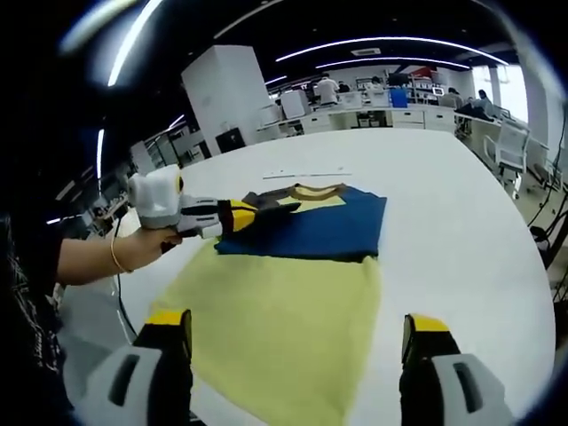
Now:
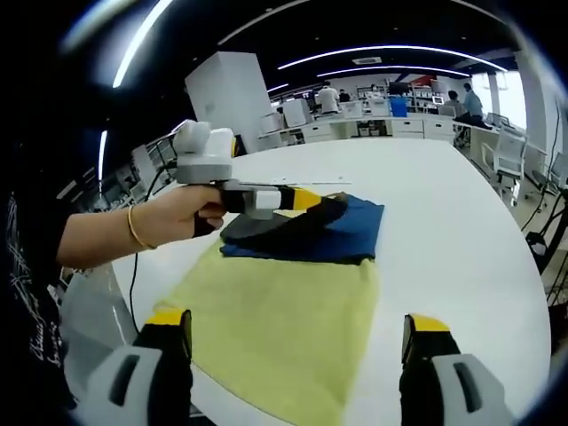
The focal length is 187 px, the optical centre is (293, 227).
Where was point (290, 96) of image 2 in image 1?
[288, 88]
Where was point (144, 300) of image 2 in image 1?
[138, 300]
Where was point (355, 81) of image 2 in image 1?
[354, 72]
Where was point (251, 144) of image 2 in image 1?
[249, 136]
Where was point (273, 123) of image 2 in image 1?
[272, 115]
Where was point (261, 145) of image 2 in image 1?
[259, 136]
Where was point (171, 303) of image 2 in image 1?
[166, 303]
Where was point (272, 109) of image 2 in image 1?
[271, 101]
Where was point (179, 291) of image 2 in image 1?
[175, 290]
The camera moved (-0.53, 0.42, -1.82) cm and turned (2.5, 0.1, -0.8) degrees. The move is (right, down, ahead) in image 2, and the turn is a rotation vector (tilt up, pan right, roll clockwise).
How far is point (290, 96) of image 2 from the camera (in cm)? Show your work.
In image 1: (288, 88)
Lens distortion: too large to triangulate
Depth by eye ~ 480.9 cm
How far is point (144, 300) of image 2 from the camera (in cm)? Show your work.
In image 1: (138, 300)
Lens distortion: too large to triangulate
Depth by eye ~ 29.9 cm
